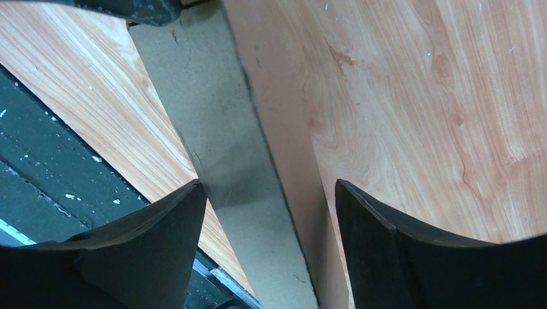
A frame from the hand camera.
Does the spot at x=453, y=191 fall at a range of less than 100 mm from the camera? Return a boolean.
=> False
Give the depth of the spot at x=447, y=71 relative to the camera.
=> Relative to the camera, the spot at x=447, y=71 sits at a depth of 203 mm.
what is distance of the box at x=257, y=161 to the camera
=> The image puts the box at x=257, y=161 at a depth of 116 mm.
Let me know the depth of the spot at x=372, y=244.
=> The distance between the lens and the spot at x=372, y=244 is 95 mm.
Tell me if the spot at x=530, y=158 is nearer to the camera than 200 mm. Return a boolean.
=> False
